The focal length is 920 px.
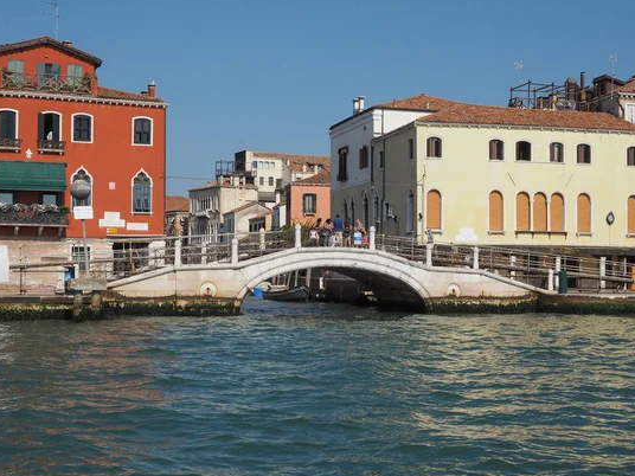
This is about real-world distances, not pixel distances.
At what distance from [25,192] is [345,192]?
54.2 feet

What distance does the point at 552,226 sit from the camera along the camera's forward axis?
118ft

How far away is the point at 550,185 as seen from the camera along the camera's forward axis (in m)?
36.1

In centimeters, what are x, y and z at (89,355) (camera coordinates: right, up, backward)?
(-441, -228, -1776)

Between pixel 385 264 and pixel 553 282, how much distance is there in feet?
21.9

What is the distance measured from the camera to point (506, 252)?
108 ft

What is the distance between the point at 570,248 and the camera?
35.7 m

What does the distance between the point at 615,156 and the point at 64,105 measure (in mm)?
21380

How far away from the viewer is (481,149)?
35523mm

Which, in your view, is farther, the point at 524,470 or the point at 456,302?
the point at 456,302

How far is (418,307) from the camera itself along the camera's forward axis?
3032 cm

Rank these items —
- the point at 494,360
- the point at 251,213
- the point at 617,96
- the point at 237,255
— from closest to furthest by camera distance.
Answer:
the point at 494,360, the point at 237,255, the point at 617,96, the point at 251,213

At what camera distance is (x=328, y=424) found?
1240 cm

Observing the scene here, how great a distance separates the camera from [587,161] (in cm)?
3656

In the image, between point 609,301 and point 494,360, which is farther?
point 609,301

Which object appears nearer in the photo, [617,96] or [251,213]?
[617,96]

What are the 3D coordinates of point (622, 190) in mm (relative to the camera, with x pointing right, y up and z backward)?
(12210, 1920, -36911)

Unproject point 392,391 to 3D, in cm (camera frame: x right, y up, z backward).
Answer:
(123, -250, -1499)

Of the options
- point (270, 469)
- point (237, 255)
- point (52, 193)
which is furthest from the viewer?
point (52, 193)

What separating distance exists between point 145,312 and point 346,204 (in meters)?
19.0

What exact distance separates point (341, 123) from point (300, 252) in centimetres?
1749

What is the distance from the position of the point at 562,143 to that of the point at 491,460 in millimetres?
27447

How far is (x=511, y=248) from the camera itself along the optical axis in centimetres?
3528
